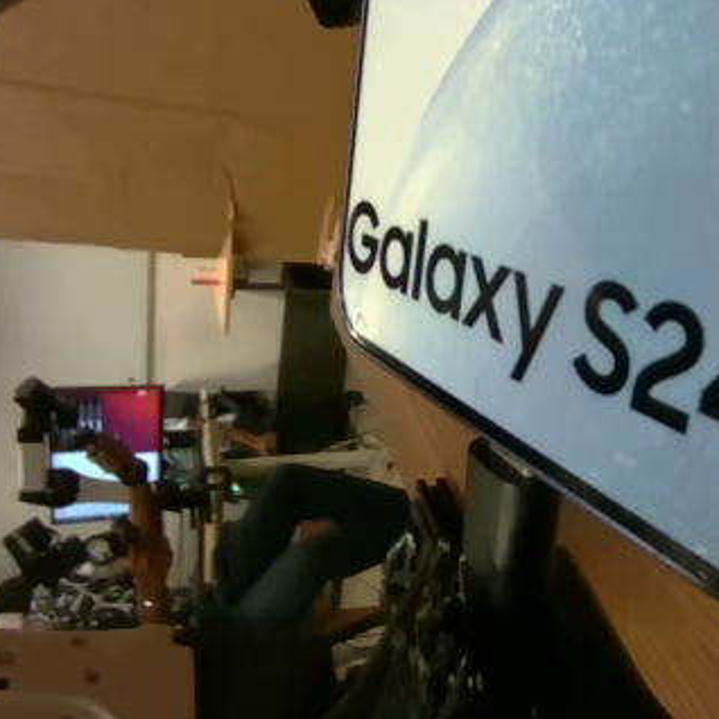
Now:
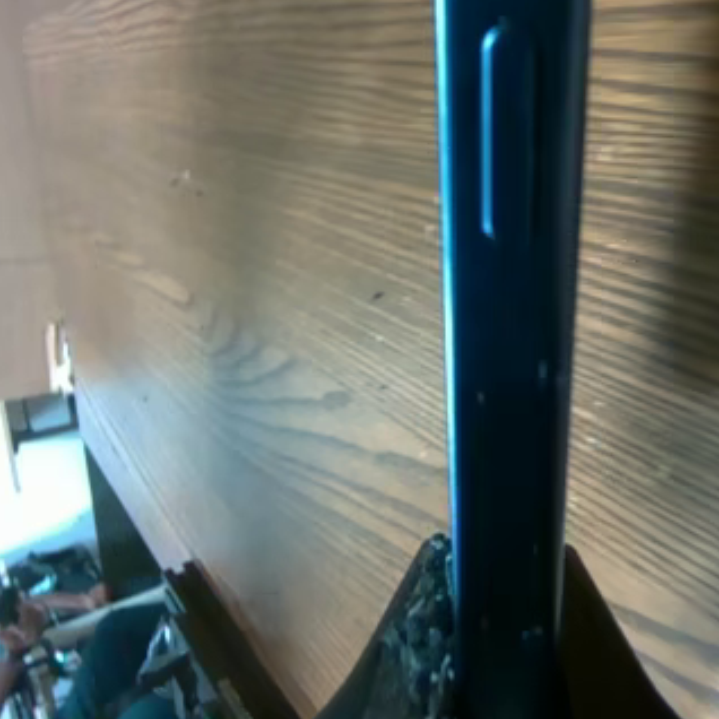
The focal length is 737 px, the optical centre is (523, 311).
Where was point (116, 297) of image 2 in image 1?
hidden
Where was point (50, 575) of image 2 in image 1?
[234, 411]
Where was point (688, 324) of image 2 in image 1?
out of view
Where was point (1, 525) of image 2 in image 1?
[204, 358]
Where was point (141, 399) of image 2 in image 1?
hidden
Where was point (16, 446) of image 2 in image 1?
[234, 292]
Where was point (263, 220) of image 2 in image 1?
hidden
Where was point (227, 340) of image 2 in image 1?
hidden
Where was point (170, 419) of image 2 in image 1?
hidden
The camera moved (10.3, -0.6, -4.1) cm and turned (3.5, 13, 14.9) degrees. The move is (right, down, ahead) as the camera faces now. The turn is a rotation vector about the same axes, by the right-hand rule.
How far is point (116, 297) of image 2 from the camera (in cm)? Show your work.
Same point in image 1: hidden, so can't triangulate
Depth by eye: about 55.1 cm
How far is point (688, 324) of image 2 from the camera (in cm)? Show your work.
Same point in image 1: out of view, so can't triangulate
Depth by eye: about 14.9 cm
